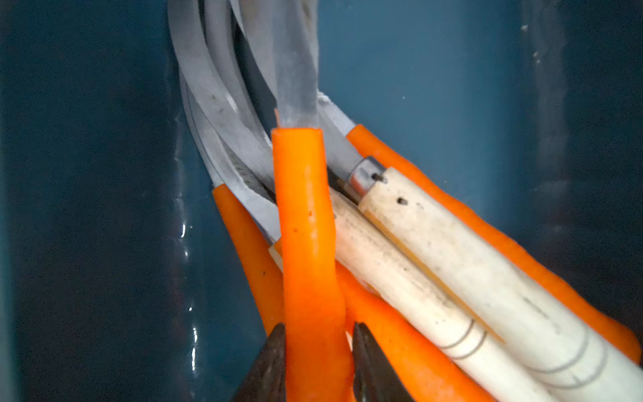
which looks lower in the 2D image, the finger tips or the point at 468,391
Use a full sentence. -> In the 2D image, the point at 468,391 appears lower than the finger tips.
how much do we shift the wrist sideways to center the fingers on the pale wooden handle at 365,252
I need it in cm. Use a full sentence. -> Lining my fingers up with the pale wooden handle at 365,252 takes a sideways move of 1.9 cm right.
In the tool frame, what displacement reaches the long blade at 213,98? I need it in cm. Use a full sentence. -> The TCP reaches the long blade at 213,98 after a tool-frame translation of 5.2 cm left, 8.1 cm up and 5.7 cm forward.
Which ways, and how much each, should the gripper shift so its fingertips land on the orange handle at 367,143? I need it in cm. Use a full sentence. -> The arm brings its fingertips to the orange handle at 367,143 by translating the gripper 2.2 cm right, 6.4 cm up and 4.4 cm forward.
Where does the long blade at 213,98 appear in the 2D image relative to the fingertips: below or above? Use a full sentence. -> The long blade at 213,98 appears above the fingertips in the 2D image.
